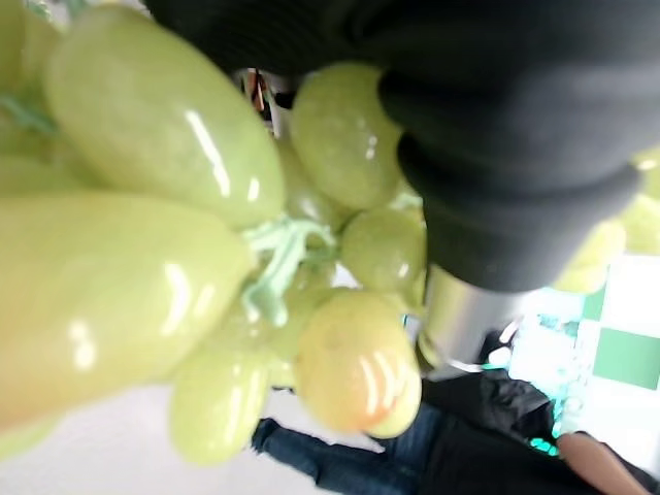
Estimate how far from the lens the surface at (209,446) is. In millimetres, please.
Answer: 108 millimetres
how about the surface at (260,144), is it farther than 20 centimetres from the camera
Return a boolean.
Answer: False
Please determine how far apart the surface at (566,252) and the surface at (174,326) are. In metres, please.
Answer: 0.089 metres
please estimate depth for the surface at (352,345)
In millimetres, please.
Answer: 98 millimetres
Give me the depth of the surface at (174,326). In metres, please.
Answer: 0.064 metres
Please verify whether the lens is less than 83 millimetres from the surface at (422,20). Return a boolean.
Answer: True
